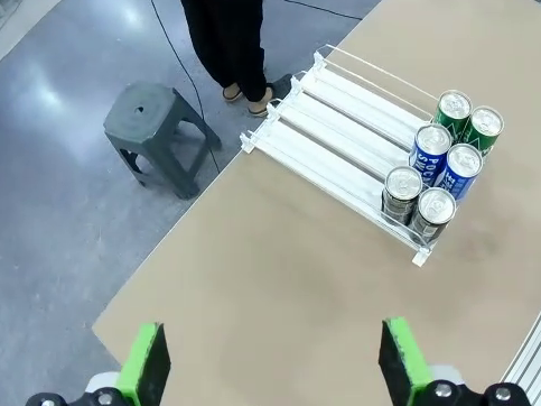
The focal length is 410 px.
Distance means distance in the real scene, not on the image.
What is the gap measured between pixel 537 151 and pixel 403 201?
345 millimetres

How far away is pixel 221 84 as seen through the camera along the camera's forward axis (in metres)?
1.793

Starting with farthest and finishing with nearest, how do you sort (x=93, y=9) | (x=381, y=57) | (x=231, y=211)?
(x=93, y=9) > (x=381, y=57) > (x=231, y=211)

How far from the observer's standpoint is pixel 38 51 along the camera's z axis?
242.1 cm

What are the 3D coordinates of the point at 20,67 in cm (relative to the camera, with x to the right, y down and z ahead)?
(-179.1, -96.5, 239.2)

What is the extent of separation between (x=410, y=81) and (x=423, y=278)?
382 millimetres

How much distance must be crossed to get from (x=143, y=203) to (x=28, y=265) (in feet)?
2.334

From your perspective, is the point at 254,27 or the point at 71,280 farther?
the point at 71,280

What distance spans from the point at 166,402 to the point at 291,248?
333 mm

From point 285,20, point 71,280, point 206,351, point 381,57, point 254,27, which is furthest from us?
point 285,20

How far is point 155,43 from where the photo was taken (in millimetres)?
2176

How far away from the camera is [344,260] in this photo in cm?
63.4

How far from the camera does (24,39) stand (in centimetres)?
253.0

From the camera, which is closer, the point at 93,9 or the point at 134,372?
the point at 134,372

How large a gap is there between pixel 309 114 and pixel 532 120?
442 millimetres

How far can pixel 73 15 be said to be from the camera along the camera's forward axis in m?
2.493

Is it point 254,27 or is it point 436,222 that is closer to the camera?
point 436,222

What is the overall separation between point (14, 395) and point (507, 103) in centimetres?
219.6

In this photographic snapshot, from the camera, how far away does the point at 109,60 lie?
2202 millimetres

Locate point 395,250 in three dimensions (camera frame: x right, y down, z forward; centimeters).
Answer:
(20.1, 7.6, 62.3)

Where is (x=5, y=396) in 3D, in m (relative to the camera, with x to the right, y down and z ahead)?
(-1.301, 0.943, 1.507)

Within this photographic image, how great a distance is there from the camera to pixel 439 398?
0.303 feet

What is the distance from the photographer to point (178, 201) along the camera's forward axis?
69.19 inches
